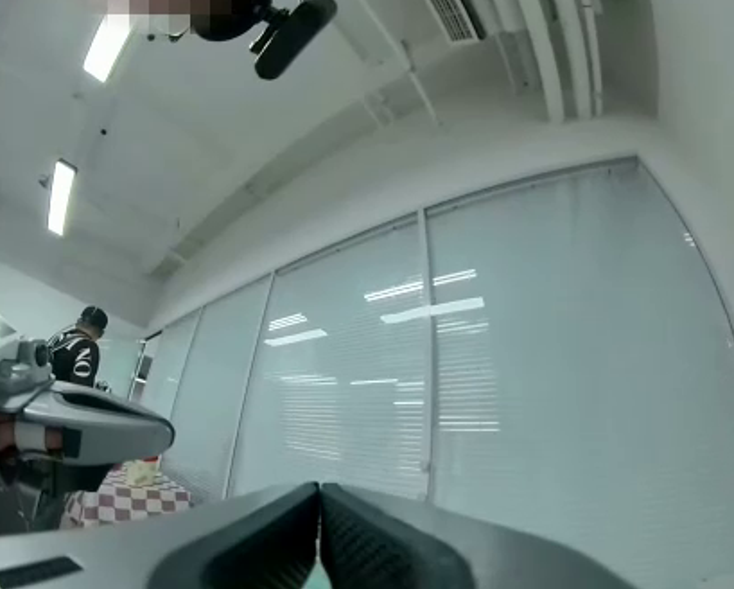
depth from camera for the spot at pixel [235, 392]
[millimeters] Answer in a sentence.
The z-distance from the camera to the spot at pixel [235, 392] is 1437 millimeters.

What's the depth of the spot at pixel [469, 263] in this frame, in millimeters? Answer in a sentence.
The camera is separated from the spot at pixel [469, 263] by 1147 millimeters.

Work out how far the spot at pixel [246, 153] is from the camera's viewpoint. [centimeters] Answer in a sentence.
In camera coordinates, the spot at pixel [246, 153] has a depth of 208.9 centimeters.

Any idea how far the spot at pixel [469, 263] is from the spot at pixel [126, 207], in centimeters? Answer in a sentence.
The distance separating the spot at pixel [469, 263] and the spot at pixel [126, 207] is roughly 345.6 centimeters.

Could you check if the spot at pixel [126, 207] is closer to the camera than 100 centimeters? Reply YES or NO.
NO

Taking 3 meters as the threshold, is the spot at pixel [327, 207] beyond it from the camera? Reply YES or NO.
NO

